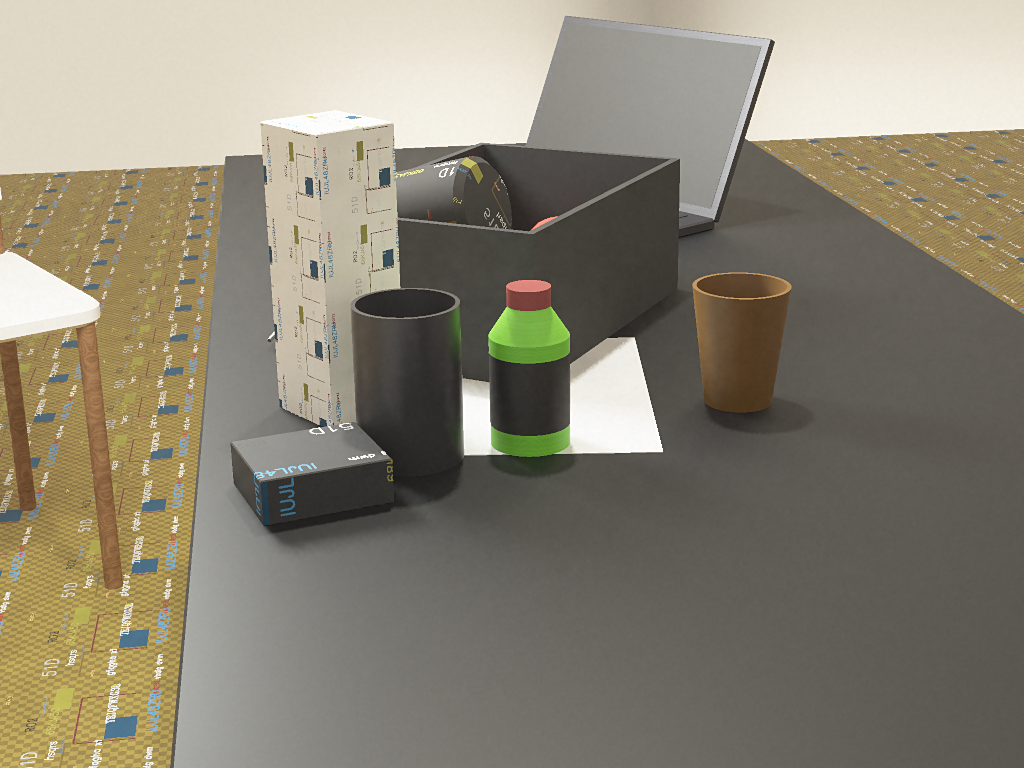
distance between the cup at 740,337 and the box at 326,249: 29.6 cm
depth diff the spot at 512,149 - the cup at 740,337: 35.6 cm
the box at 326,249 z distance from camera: 107.6 cm
